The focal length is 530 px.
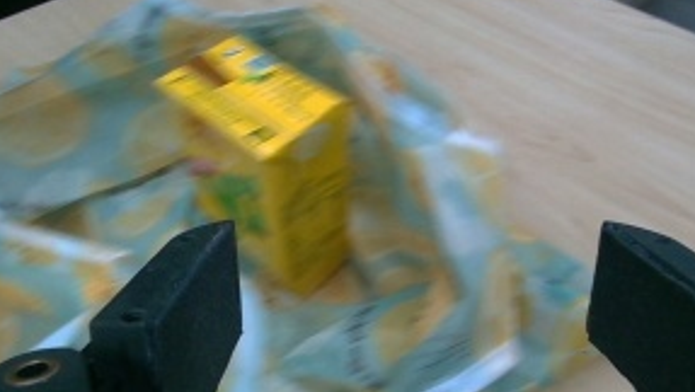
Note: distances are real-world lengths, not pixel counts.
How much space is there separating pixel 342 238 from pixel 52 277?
13.1cm

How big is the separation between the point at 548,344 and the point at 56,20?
1.414ft

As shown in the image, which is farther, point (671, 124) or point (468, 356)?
point (671, 124)

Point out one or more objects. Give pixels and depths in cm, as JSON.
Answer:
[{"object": "carton", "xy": [262, 177], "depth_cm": 19.0}, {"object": "bag", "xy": [403, 339], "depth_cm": 21.4}]

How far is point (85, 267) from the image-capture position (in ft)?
0.786

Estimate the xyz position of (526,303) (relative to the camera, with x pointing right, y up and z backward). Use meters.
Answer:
(0.079, -0.048, -0.227)

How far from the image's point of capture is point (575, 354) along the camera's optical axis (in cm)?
21.6

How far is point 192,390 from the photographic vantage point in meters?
0.078

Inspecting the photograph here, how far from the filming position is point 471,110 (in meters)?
0.353

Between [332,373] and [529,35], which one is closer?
[332,373]

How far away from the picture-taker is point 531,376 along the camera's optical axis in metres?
0.216

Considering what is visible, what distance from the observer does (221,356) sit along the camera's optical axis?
0.091 m

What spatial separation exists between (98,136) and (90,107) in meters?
0.015

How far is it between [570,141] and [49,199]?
0.302 m

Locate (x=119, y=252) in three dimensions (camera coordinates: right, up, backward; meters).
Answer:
(-0.107, -0.027, -0.252)

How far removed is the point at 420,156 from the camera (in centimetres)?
21.9

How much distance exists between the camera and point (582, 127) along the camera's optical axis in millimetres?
341

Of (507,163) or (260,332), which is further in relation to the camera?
(507,163)
